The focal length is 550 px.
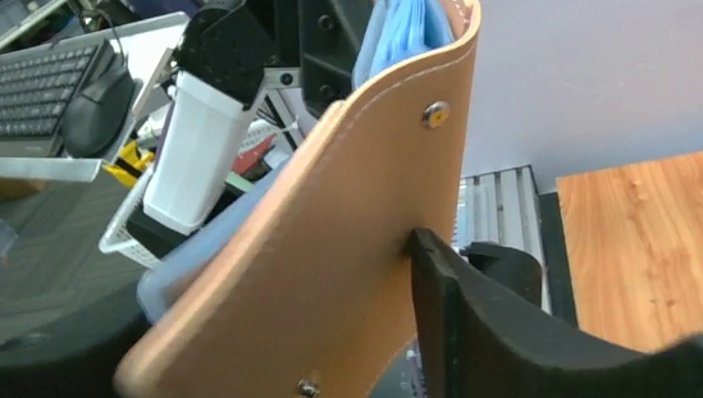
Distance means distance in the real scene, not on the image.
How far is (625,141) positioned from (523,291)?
0.361 metres

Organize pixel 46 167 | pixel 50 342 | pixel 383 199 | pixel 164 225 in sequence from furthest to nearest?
1. pixel 46 167
2. pixel 164 225
3. pixel 383 199
4. pixel 50 342

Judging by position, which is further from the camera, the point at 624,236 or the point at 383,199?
the point at 624,236

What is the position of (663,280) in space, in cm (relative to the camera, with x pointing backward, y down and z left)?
(-56.4, 8.3, -31.7)

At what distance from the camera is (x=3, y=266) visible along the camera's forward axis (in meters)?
3.100

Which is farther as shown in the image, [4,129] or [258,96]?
[4,129]

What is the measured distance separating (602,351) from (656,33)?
659 millimetres

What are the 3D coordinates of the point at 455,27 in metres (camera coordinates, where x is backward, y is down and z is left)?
(-0.133, -0.042, -0.025)

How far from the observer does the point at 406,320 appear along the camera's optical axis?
15.7 cm

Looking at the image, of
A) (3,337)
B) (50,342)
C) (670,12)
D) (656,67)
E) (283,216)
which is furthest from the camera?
(3,337)

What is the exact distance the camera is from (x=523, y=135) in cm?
73.4

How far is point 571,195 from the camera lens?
698 millimetres

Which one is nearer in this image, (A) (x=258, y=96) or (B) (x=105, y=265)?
(A) (x=258, y=96)

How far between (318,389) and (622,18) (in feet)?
2.059

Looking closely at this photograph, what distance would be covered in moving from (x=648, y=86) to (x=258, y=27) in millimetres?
537

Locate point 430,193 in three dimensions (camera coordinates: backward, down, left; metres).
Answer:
(-0.139, -0.001, -0.020)

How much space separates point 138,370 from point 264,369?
2.8cm

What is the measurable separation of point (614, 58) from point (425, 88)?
619 mm

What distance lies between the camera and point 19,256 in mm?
3103

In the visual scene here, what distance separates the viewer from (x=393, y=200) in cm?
12.5

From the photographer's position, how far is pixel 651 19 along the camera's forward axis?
0.605 meters

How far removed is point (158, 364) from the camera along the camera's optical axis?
80 millimetres

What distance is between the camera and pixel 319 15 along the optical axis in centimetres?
21.9
